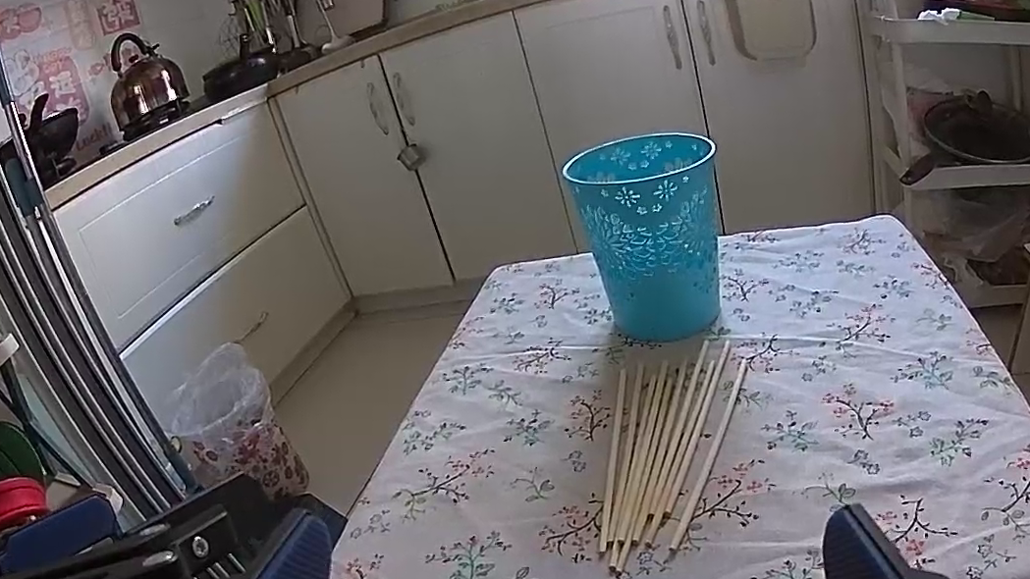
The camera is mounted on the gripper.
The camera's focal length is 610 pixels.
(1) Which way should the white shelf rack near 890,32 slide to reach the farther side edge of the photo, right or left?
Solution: left
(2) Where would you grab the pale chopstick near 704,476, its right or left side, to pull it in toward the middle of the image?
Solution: left
